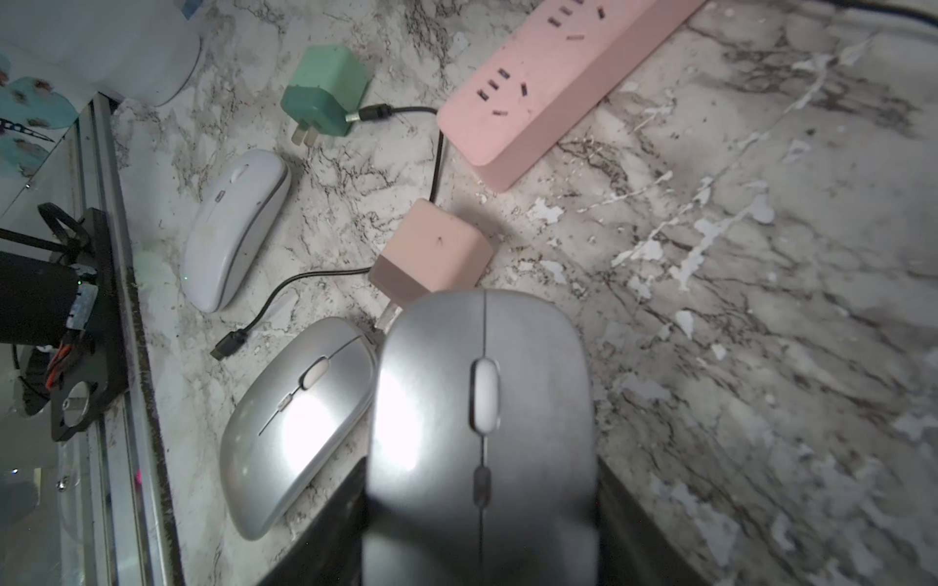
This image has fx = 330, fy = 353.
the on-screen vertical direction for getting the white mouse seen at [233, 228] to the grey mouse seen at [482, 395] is down
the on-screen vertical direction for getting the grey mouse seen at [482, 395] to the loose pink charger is up
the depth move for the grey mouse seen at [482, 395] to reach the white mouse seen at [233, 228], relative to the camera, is farther
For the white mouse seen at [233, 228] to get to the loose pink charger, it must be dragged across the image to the right.
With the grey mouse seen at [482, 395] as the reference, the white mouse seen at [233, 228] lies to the left in the picture.
